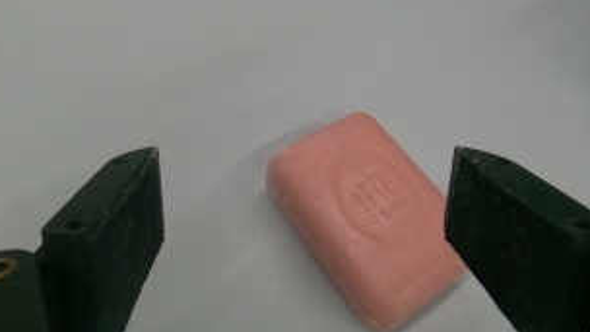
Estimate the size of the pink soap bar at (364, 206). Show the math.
Actual size: about 7.5 cm
Endpoints: (313, 134), (430, 298)
Size in the image = sqrt((430 - 313)^2 + (298 - 134)^2) = 201 px
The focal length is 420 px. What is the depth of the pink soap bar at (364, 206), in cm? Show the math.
Depth = focal length * actual size / size in the image = 420 * 7.5 / 201 = 15.7 cm
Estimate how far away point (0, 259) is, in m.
0.067
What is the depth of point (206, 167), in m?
0.195
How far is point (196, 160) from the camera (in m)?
0.197
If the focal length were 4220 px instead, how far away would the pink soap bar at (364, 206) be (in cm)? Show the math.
Depth = focal length * actual size / size in the image = 4220 * 7.5 / 201 = 157.5 cm
